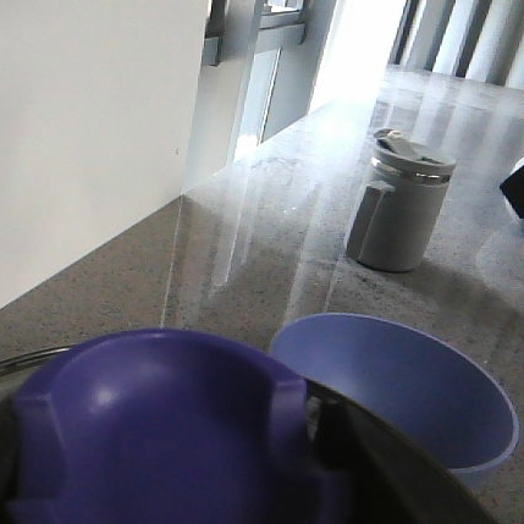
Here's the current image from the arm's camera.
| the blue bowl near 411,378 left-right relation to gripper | right |
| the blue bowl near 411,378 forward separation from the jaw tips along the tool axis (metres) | 0.28 |
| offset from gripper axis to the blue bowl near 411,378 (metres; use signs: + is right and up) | [0.17, -0.16] |
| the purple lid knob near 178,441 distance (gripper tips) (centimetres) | 1 |
